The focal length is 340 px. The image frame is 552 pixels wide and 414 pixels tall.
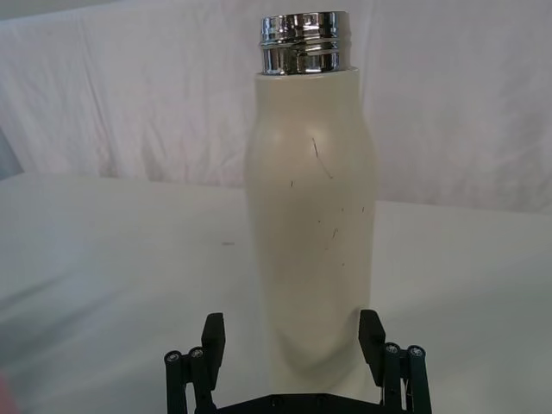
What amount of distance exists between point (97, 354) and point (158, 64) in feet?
1.563

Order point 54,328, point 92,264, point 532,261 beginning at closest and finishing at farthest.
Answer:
1. point 54,328
2. point 532,261
3. point 92,264

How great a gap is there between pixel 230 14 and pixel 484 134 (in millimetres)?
390

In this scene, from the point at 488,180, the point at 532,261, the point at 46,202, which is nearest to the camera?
the point at 532,261

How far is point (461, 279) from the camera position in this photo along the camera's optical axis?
0.320 metres

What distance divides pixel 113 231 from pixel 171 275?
0.524 feet

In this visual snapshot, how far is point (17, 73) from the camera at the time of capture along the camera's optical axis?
699mm

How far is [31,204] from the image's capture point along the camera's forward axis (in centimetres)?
58.7

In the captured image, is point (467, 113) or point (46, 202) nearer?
point (467, 113)

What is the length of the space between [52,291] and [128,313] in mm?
108

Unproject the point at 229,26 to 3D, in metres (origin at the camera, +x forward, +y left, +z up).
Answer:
(0.501, 0.072, 0.277)

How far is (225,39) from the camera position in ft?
1.677

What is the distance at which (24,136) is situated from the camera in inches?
30.52

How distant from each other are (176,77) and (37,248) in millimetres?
336

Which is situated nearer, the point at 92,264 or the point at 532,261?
the point at 532,261

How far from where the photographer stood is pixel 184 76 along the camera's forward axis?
562 mm

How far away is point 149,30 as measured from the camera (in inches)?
21.73

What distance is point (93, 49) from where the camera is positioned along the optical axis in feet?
1.990

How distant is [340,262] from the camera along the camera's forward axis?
0.164m

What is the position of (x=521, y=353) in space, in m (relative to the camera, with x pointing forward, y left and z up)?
(0.241, -0.174, -0.101)

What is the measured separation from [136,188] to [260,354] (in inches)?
18.47

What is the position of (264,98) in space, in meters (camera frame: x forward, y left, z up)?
(0.149, 0.006, 0.050)

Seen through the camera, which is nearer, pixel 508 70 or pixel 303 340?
pixel 303 340
